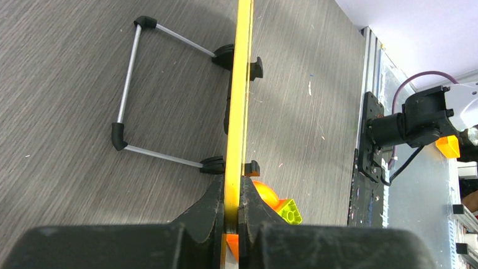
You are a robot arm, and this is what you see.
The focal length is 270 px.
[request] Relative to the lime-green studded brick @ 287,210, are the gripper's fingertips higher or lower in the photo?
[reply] Higher
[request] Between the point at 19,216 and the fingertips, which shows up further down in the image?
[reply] The point at 19,216
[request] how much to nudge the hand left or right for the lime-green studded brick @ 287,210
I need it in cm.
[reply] Right 6.6 centimeters
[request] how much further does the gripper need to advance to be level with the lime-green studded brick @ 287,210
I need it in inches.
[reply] 2.8 inches
